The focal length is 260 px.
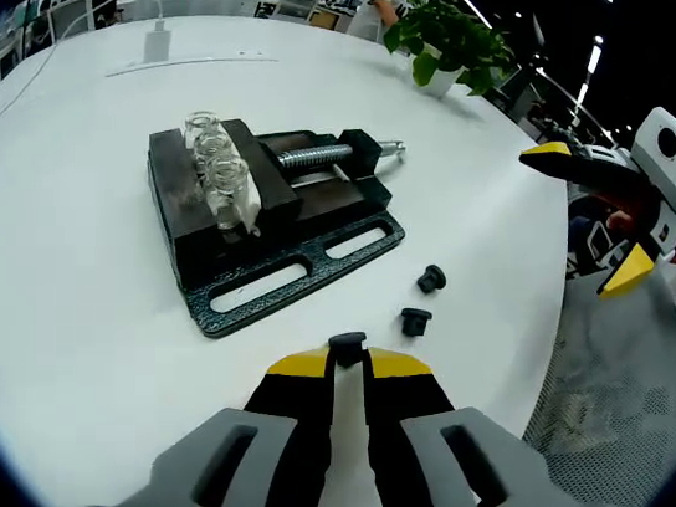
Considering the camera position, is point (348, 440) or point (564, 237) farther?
point (564, 237)

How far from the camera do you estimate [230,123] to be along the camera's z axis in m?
0.136

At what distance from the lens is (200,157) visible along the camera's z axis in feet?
0.346

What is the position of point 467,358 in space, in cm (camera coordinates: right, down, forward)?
(8.8, 7.3, 15.4)

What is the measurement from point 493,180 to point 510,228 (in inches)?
4.85

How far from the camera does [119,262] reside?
0.354 ft

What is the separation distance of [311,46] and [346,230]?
61.5cm

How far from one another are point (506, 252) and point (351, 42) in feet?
3.162

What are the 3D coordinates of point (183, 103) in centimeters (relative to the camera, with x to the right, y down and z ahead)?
(-16.2, -15.1, 20.4)

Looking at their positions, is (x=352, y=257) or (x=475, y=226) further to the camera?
(x=475, y=226)

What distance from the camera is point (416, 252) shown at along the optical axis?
0.194 metres

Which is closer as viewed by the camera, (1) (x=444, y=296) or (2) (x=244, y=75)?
(1) (x=444, y=296)

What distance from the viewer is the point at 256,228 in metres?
0.120

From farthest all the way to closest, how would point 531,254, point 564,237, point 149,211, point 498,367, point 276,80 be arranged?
point 564,237 > point 276,80 > point 531,254 > point 498,367 > point 149,211

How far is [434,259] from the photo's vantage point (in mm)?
198

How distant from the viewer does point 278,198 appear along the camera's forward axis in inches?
4.56

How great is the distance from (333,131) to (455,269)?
0.608ft

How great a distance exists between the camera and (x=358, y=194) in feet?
0.551

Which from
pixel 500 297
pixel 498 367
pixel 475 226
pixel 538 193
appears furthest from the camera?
pixel 538 193

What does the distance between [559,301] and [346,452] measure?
12.57 inches

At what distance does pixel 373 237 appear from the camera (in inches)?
7.32

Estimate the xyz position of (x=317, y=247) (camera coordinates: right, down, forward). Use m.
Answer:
(-0.012, -0.003, 0.155)

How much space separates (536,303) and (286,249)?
0.851 feet
